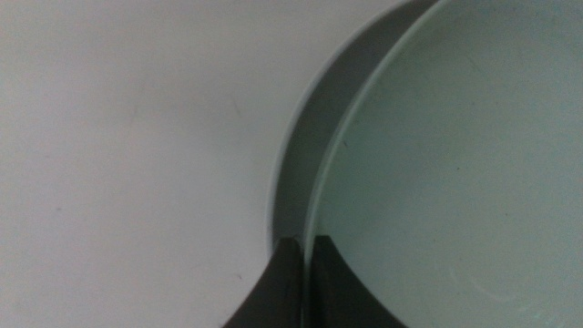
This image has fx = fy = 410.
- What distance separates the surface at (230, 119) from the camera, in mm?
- About 155 millimetres.
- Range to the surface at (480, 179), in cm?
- About 15.3 centimetres.
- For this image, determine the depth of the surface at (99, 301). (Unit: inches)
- About 5.7 inches.
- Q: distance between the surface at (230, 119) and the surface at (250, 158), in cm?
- About 1.7 centimetres.
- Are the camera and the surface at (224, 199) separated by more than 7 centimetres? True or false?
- True.
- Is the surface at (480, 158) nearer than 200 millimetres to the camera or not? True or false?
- True.
